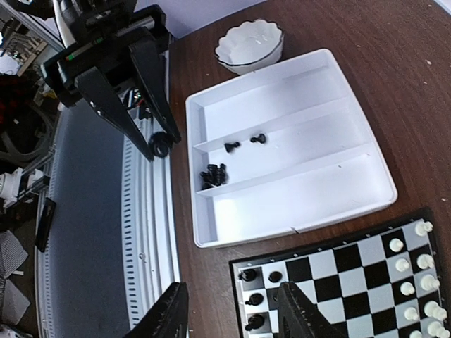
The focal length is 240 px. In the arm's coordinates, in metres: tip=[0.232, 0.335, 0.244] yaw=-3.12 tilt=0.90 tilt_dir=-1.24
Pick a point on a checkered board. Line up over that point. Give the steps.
Checkered board: at (348, 276)
Going straight down, the gripper lands at: (294, 274)
Error right in the image ≈ 0.068 m
Error up in the image ≈ -0.010 m
Image right, in the arm's axes = (cos(yaw), sin(yaw)) = (cos(-3.12), sin(-3.12)) = (-1.000, -0.022)
Image up, in the arm's axes = (-sin(yaw), cos(yaw)) = (0.022, -1.000)
Move = error right × image right + error up × image up = 0.068 × (-1.000, -0.022) + (-0.010) × (0.022, -1.000) = (-0.068, 0.009) m
New position = tip + move = (0.232, 0.335) + (-0.068, 0.009) = (0.164, 0.344) m
Distance to move = √((-0.068)² + 0.009²) = 0.069 m
Lined up already (within 0.02 m)? 0.069 ≥ 0.02, so no
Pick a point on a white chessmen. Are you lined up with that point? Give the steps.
White chessmen: at (423, 228)
Going straight down, the gripper lands at: (294, 274)
Error right in the image ≈ 0.173 m
Error up in the image ≈ 0.030 m
Image right, in the arm's axes = (cos(yaw), sin(yaw)) = (cos(-3.12), sin(-3.12)) = (-1.000, -0.022)
Image up, in the arm's axes = (-sin(yaw), cos(yaw)) = (0.022, -1.000)
Move = error right × image right + error up × image up = 0.173 × (-1.000, -0.022) + 0.030 × (0.022, -1.000) = (-0.172, -0.034) m
New position = tip + move = (0.232, 0.335) + (-0.172, -0.034) = (0.060, 0.301) m
Distance to move = √((-0.172)² + (-0.034)²) = 0.175 m
Lined up (within 0.02 m)? 0.175 ≥ 0.02, so no
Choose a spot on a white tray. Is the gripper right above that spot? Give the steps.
White tray: at (318, 174)
Going straight down, the gripper lands at: (294, 274)
Error right in the image ≈ 0.046 m
Error up in the image ≈ 0.134 m
Image right, in the arm's axes = (cos(yaw), sin(yaw)) = (cos(-3.12), sin(-3.12)) = (-1.000, -0.022)
Image up, in the arm's axes = (-sin(yaw), cos(yaw)) = (0.022, -1.000)
Move = error right × image right + error up × image up = 0.046 × (-1.000, -0.022) + 0.134 × (0.022, -1.000) = (-0.043, -0.135) m
New position = tip + move = (0.232, 0.335) + (-0.043, -0.135) = (0.189, 0.200) m
Distance to move = √((-0.043)² + (-0.135)²) = 0.142 m
Lined up (within 0.02 m)? 0.142 ≥ 0.02, so no
